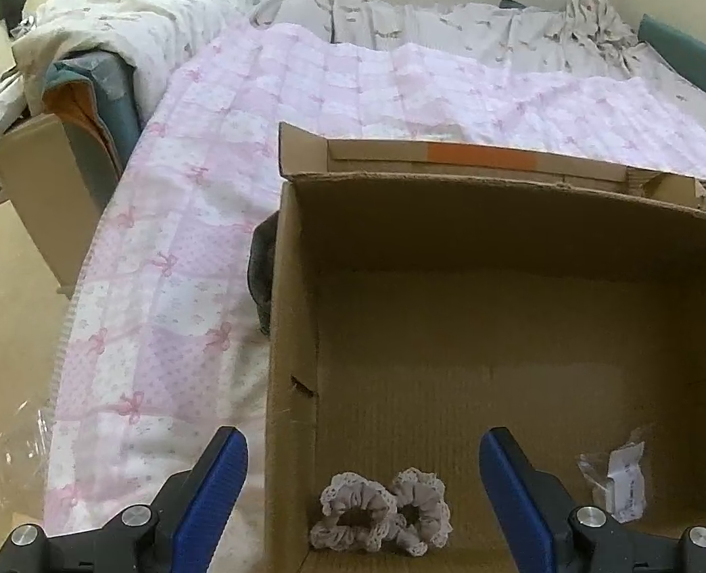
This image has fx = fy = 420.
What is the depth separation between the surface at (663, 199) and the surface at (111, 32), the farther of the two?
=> 77 mm.
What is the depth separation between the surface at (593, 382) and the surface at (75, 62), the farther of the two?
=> 90 mm.
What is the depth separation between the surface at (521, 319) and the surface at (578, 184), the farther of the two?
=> 80 mm.
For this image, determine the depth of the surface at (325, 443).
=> 229 mm.
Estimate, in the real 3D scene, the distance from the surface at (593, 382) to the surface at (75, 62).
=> 553 mm.
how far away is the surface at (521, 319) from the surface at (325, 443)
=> 144 mm.
